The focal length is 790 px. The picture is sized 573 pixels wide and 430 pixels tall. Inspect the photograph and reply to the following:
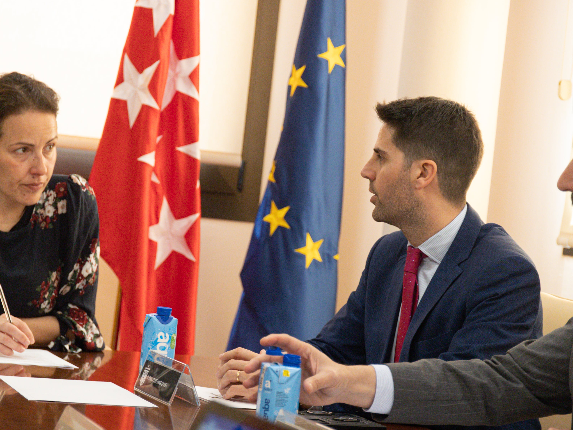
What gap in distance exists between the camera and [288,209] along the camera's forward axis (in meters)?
3.70

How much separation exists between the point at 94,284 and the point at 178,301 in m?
1.03

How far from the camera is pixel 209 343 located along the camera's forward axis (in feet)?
13.2

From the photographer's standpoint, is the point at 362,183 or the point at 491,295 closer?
the point at 491,295

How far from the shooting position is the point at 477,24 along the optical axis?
3.73 meters

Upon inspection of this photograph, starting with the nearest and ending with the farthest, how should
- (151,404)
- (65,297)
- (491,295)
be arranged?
(151,404) < (491,295) < (65,297)

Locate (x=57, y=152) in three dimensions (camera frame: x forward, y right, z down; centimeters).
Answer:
(375, -109, -29)

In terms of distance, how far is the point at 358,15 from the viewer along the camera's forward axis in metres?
4.18

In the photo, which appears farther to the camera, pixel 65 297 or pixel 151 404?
pixel 65 297

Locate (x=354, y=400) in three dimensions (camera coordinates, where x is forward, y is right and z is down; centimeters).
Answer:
(166, 14, 39)

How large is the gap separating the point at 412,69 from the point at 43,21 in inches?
69.3

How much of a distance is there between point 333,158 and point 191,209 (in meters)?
0.71

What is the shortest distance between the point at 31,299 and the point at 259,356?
3.63 ft

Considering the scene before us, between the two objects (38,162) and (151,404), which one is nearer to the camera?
(151,404)

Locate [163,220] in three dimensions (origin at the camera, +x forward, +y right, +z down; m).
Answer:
(3.66, -0.57, 0.02)

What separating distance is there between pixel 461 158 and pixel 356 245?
1.82m

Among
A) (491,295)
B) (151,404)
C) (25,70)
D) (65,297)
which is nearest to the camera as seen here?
(151,404)

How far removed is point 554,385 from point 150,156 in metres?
2.26

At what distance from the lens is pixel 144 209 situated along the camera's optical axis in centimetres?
350

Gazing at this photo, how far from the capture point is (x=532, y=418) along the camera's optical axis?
1897 mm

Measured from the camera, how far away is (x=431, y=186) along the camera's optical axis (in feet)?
7.60

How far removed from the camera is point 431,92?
12.2 feet

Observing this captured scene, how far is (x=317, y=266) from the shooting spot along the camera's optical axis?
371 centimetres
